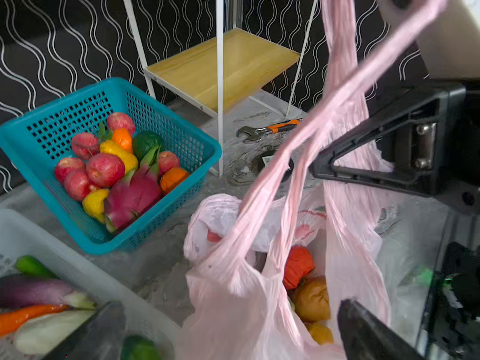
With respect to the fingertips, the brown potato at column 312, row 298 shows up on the right side of the frame.
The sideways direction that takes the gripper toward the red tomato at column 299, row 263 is right.
